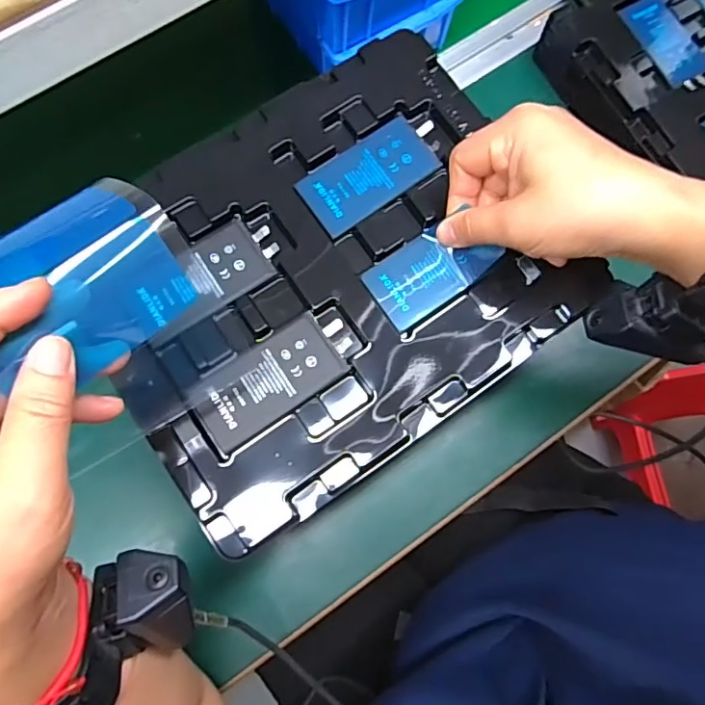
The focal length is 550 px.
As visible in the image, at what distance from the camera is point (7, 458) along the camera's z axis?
182 millimetres

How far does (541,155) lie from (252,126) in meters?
0.181

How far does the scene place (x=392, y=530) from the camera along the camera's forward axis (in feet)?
1.394

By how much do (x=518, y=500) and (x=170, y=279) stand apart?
373 mm

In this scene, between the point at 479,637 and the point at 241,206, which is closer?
the point at 479,637

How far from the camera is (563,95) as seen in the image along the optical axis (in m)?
0.506

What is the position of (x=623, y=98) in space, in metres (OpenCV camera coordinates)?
(0.227, -0.212, 0.461)

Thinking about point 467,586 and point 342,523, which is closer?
point 467,586

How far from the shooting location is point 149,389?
0.999 ft

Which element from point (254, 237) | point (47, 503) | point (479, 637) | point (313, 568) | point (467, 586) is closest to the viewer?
point (47, 503)

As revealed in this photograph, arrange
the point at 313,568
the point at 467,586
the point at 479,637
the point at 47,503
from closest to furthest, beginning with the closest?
1. the point at 47,503
2. the point at 479,637
3. the point at 467,586
4. the point at 313,568

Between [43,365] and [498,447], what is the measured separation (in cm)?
34.1

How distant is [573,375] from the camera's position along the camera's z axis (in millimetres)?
459

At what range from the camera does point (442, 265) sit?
0.331 metres

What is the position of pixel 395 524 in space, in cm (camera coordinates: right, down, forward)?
(3.3, 13.3, 42.6)

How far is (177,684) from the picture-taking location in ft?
1.037

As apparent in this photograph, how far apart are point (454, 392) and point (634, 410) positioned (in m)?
0.895

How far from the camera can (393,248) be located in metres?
0.338

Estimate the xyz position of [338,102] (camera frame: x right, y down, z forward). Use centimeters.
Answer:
(-0.9, -15.7, 34.7)

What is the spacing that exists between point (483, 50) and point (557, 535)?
43.6cm

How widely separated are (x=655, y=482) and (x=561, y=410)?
70.6cm

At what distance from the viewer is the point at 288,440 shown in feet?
1.006

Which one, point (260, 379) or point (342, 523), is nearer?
point (260, 379)
